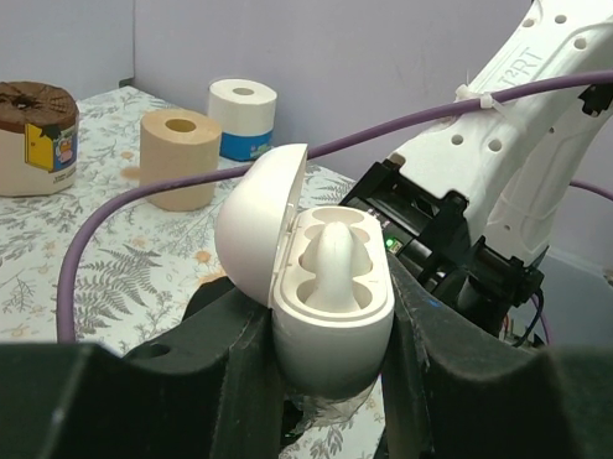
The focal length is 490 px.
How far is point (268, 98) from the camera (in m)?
0.810
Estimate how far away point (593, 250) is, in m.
0.822
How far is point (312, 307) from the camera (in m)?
0.090
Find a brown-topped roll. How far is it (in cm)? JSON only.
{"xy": [20, 142], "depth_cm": 57.2}
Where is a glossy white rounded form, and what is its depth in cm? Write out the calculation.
Pixel: (338, 253)
Endpoints: (255, 165), (376, 378)
Size in the image = sqrt((376 - 255)^2 + (378 - 165)^2) = 245 px
Actual size: about 5.1 cm
Depth = focal length * actual size / size in the image = 490 * 5.1 / 245 = 10.2 cm
